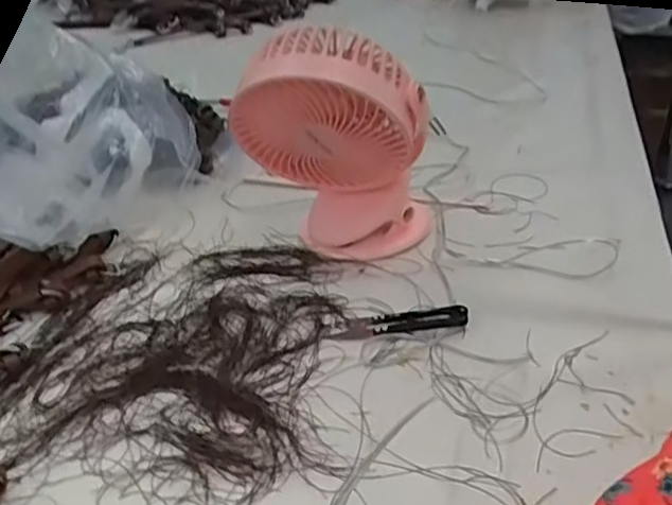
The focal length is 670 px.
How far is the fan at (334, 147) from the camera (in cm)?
51.8
